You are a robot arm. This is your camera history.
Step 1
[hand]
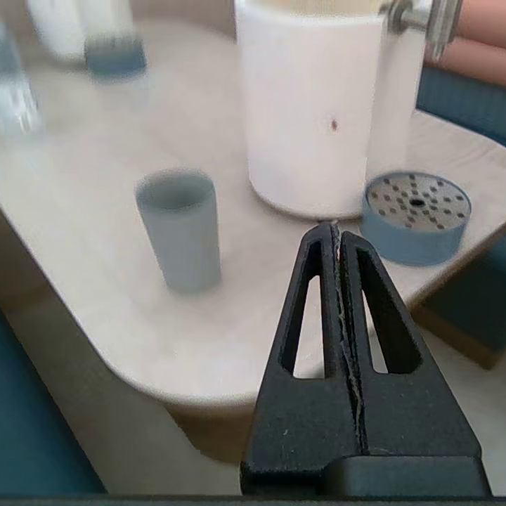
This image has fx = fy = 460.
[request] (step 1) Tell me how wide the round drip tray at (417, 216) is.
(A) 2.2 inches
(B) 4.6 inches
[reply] B
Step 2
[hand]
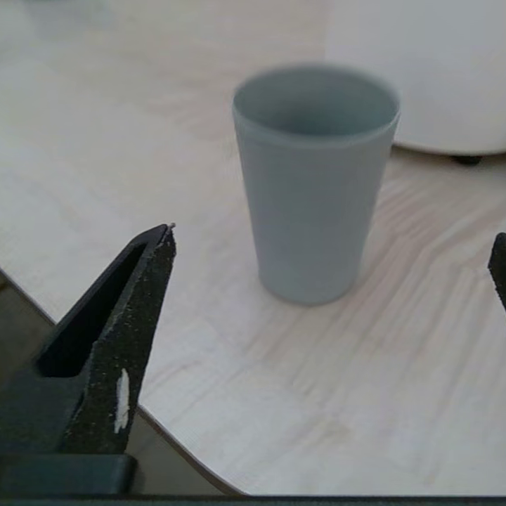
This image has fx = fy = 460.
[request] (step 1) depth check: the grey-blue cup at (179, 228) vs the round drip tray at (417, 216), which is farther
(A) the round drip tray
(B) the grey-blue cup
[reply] A
